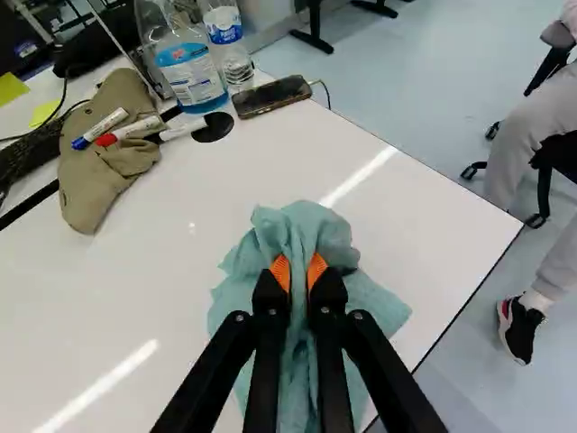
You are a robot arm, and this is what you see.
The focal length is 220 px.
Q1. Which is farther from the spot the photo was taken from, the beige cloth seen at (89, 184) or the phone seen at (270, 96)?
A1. The phone

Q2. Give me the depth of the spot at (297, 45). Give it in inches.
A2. 82.3 inches

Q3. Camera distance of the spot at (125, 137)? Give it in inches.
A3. 14.9 inches

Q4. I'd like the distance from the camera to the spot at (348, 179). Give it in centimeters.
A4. 34.3 centimeters

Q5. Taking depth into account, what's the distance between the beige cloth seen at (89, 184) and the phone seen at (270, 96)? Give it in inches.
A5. 14.5 inches

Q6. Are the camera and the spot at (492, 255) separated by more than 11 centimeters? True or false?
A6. True

